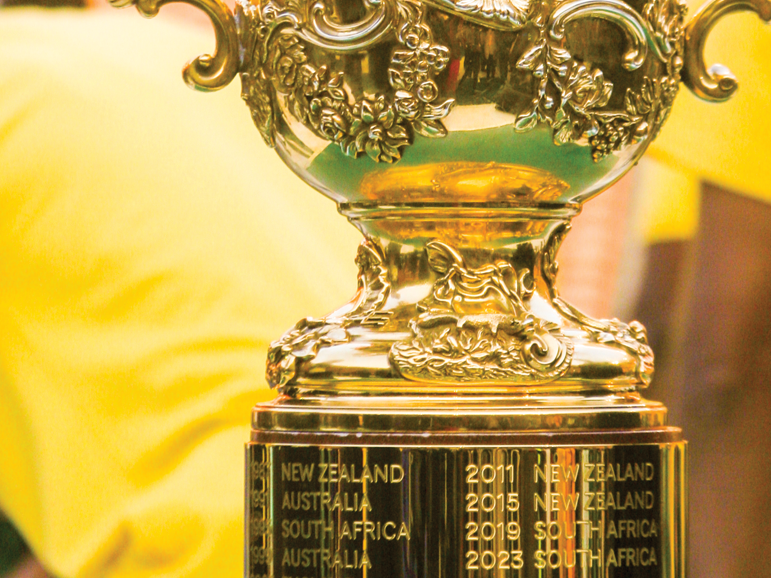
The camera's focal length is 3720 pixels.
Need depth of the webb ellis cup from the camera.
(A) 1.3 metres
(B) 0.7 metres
A
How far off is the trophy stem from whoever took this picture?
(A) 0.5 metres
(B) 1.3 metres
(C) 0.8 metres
B
